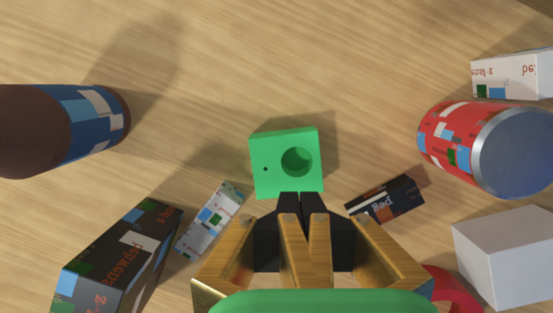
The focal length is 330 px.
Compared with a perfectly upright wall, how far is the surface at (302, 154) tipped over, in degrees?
90

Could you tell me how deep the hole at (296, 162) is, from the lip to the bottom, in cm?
3

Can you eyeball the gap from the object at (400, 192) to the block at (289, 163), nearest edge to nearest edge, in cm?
4

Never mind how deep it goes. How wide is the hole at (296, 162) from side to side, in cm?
3

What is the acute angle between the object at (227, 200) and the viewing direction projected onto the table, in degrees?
37

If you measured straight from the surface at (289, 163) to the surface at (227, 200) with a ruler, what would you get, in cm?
8

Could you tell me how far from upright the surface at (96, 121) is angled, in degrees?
0

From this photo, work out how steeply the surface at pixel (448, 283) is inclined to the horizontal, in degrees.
90

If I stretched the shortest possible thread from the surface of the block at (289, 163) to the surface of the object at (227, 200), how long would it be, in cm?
2

